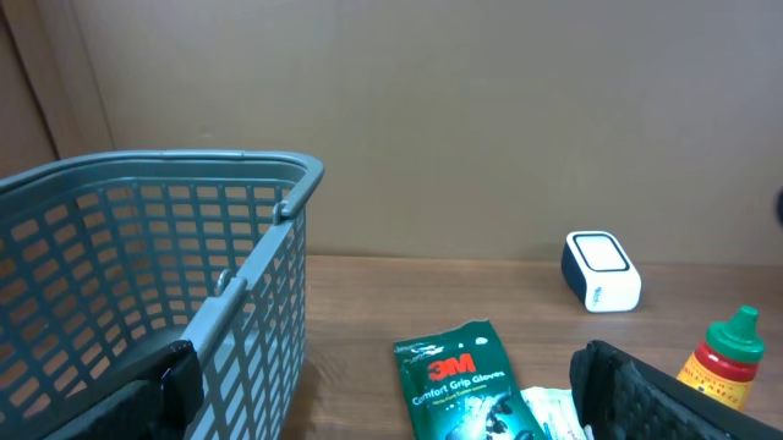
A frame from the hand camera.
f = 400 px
[request] In the wrist image, what vertical offset does the crinkled green glove packet located at (463, 399) have from the end effector's pointing axis?
[reply] down by 30.2 centimeters
[request] Say the depth of the bottle located at (722, 366).
[reply] 33.5 centimeters
[request] Determine the axial distance between the fingertips and the crinkled green glove packet located at (463, 399).
[reply] 23.9 centimeters
